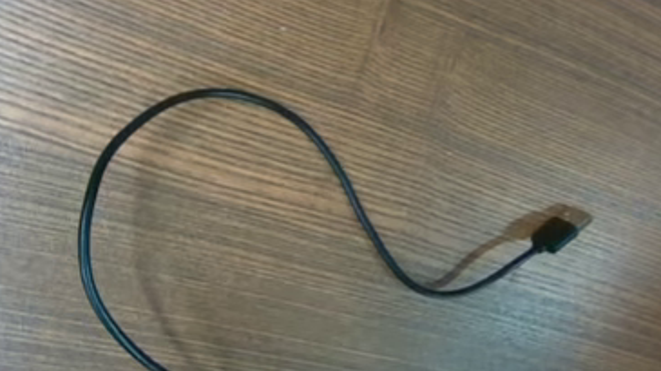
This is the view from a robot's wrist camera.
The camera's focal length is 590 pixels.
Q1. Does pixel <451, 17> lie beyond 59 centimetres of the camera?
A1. No

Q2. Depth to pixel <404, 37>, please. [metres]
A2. 0.25 metres

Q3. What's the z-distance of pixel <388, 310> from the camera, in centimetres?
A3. 26 centimetres

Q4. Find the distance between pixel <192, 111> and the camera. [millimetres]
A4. 228 millimetres

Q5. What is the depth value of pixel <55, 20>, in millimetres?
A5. 211 millimetres

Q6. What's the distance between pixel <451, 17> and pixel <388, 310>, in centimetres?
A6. 13 centimetres

